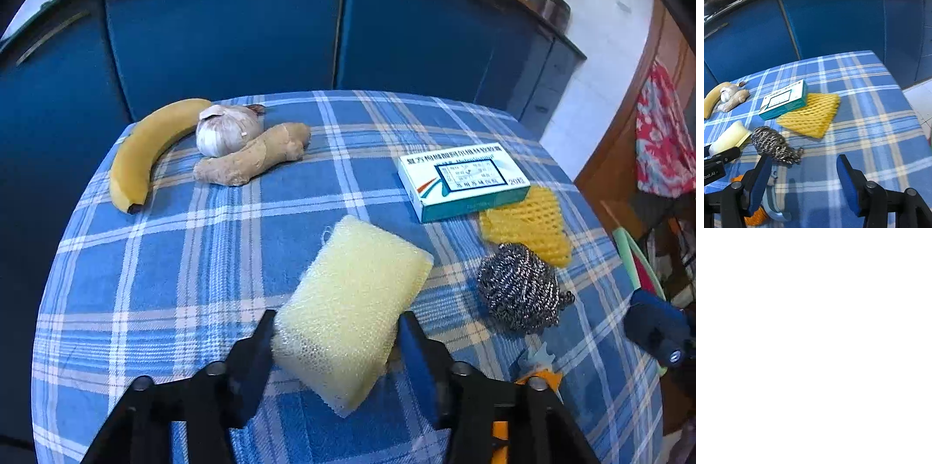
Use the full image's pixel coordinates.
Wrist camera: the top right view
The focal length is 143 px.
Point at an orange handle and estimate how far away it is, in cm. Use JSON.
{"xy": [757, 218], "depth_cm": 12.8}
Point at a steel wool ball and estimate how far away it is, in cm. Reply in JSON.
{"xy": [775, 144], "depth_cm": 17.6}
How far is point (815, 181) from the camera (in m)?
0.16
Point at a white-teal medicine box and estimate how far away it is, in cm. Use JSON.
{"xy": [784, 100], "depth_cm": 23.0}
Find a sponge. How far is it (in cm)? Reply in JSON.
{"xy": [732, 137], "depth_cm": 21.8}
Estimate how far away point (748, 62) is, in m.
0.53
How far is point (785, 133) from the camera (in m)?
0.22
